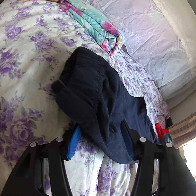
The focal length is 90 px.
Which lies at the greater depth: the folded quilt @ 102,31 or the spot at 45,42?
the folded quilt @ 102,31
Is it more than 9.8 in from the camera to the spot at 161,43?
yes
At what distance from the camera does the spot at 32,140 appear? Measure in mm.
71 mm
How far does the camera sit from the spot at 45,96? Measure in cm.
10.9 cm
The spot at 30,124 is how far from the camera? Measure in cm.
7.8 cm
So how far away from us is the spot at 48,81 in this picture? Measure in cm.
12.3 cm
